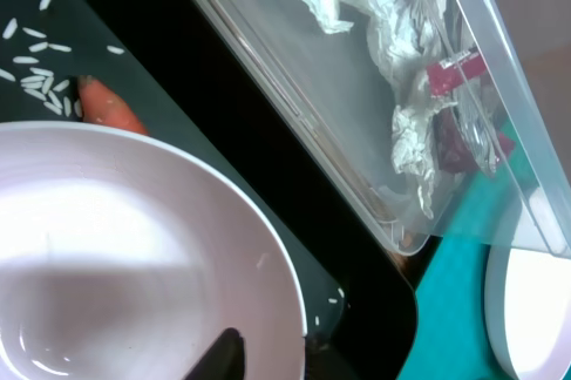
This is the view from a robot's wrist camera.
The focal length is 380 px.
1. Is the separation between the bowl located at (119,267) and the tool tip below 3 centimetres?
nope
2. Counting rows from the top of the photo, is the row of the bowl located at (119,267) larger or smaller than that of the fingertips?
smaller
